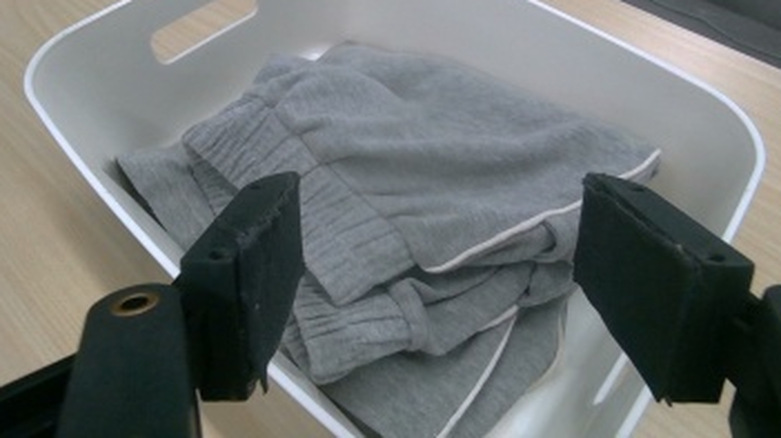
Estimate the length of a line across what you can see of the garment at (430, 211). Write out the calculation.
True size: about 20.7 cm
Edges: (281, 57), (560, 344)
Size in pixels = sqrt((560 - 281)^2 + (344 - 57)^2) = 400 px
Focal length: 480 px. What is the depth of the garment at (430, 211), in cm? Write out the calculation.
Distance from the camera = focal length * true size / size in pixels = 480 * 20.7 / 400 = 24.8 cm
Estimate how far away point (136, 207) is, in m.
0.231
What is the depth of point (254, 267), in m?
0.073
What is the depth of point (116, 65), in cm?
24.9
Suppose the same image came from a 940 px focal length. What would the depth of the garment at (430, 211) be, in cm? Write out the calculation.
Distance from the camera = focal length * true size / size in pixels = 940 * 20.7 / 400 = 48.6 cm
